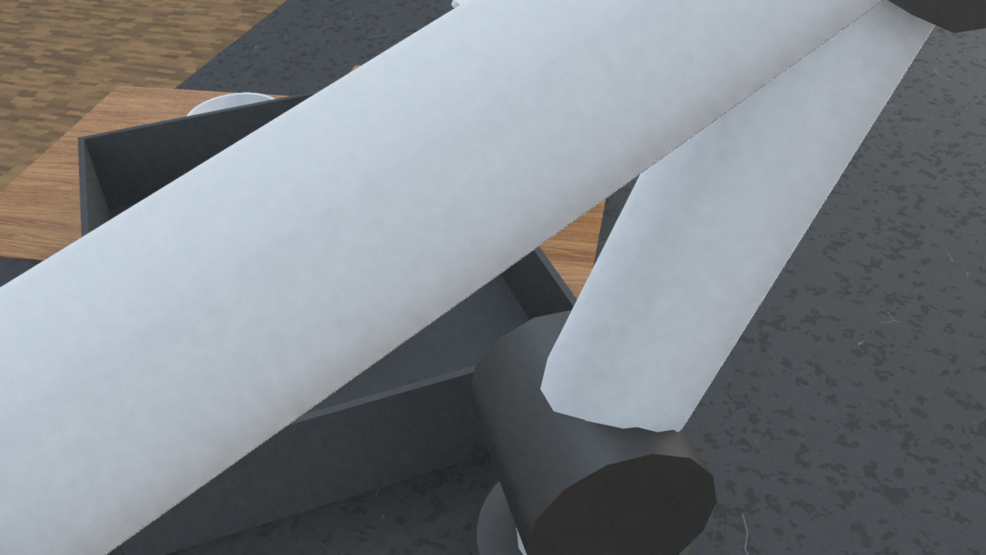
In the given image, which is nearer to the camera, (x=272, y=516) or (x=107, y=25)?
(x=272, y=516)

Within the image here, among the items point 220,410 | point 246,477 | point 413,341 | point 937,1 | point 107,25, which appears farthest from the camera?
point 107,25

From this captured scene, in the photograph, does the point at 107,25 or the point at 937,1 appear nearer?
the point at 937,1

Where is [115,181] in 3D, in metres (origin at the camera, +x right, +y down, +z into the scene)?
(-0.333, -0.085, 0.823)

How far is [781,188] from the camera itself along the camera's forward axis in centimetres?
35.4

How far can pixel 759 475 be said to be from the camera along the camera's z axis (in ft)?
1.900

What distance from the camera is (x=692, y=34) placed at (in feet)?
0.846

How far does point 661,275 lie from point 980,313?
42.5 centimetres

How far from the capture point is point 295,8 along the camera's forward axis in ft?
3.942

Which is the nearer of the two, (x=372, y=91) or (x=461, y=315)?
(x=372, y=91)

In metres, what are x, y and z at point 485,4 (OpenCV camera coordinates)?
(-0.002, -0.076, 0.259)

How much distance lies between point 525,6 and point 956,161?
0.732m

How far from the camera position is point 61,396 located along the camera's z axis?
0.210m

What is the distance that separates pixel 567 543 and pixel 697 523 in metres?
0.067

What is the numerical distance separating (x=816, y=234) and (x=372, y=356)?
0.607 metres

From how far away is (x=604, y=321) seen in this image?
0.403 meters

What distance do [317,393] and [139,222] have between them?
0.203ft

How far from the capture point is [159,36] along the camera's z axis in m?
3.375

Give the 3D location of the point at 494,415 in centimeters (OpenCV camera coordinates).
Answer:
(0.1, 6.7, 45.7)

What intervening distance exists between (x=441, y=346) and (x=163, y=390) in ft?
1.517

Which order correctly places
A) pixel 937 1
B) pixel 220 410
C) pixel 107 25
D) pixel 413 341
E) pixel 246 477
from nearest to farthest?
pixel 220 410 → pixel 937 1 → pixel 246 477 → pixel 413 341 → pixel 107 25

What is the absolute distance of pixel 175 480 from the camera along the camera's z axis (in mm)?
230

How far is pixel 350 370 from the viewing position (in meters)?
0.247
